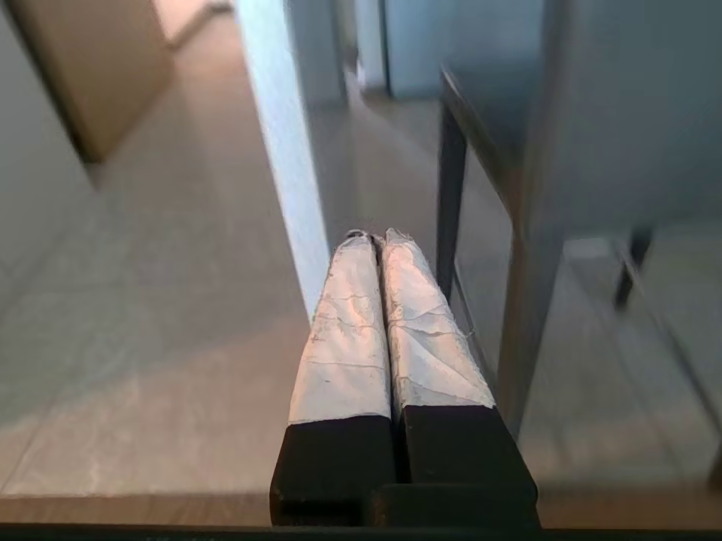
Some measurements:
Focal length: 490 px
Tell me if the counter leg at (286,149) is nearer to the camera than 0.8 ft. No
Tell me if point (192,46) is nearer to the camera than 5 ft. No
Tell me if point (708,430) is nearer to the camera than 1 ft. No
